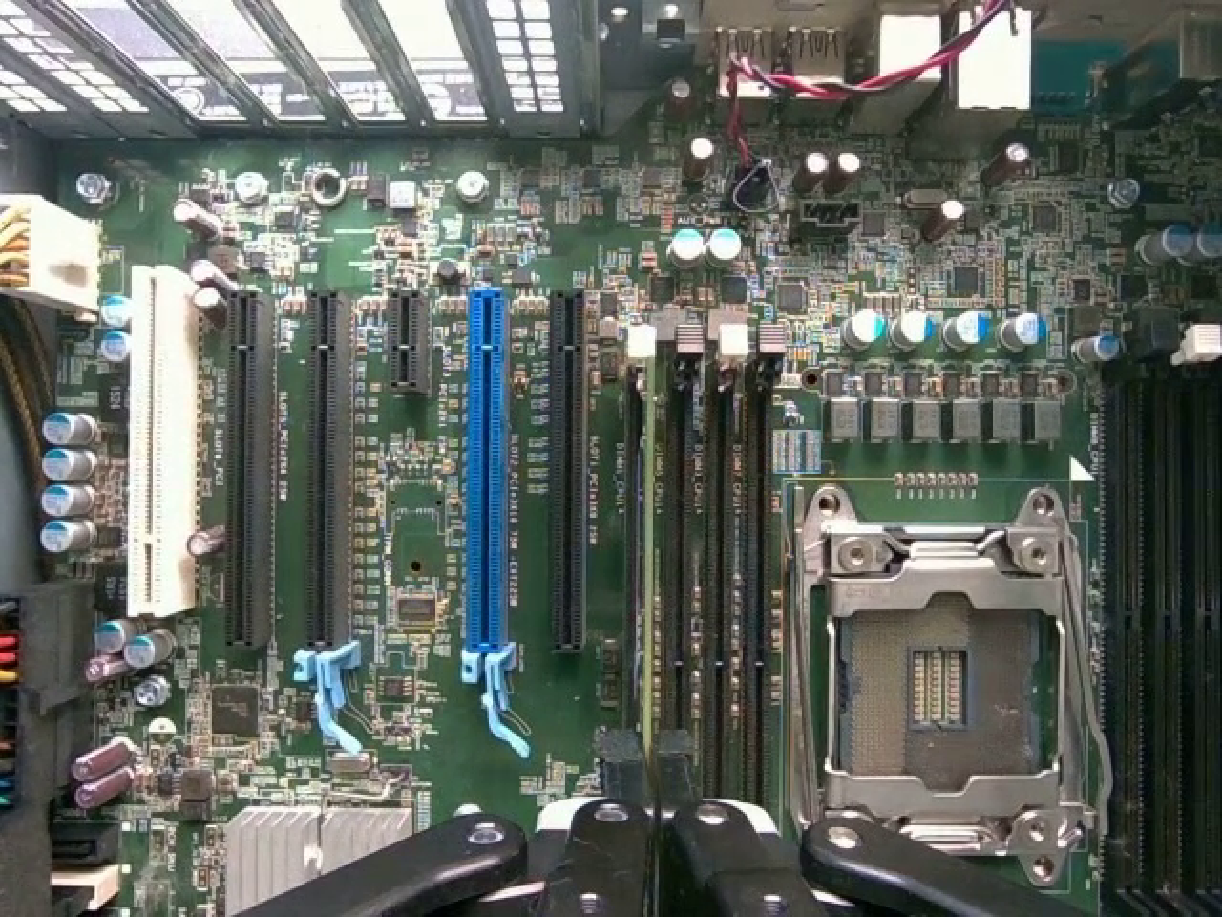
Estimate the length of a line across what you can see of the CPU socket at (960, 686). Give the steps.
Actual size ≈ 6.9 cm
Endpoints: (827, 685), (1090, 688)
Size in the image = √((1090 - 827)² + (688 - 685)²) = 263 px
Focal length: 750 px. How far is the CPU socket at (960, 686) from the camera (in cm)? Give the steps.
Distance from the camera = focal length × actual size / size in the image = 750 × 6.9 / 263 = 19.7 cm
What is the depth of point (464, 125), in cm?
19.4
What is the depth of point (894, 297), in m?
0.20
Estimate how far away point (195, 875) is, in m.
0.20
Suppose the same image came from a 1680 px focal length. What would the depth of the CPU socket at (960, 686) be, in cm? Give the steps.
Distance from the camera = focal length × actual size / size in the image = 1680 × 6.9 / 263 = 44.1 cm
